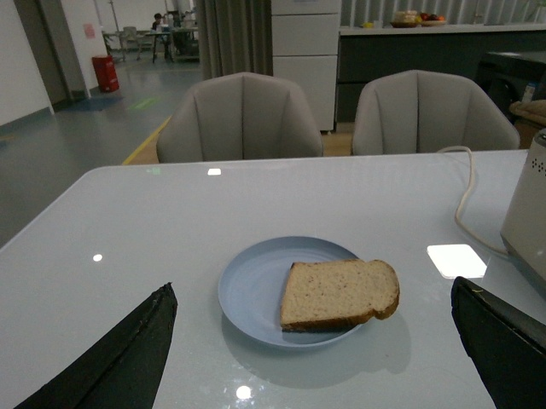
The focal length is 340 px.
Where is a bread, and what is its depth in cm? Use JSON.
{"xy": [330, 294], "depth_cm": 40.4}
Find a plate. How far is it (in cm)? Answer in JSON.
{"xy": [252, 281], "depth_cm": 46.7}
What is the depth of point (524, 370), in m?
0.074
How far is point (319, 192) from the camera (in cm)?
70.2
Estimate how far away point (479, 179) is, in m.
0.729
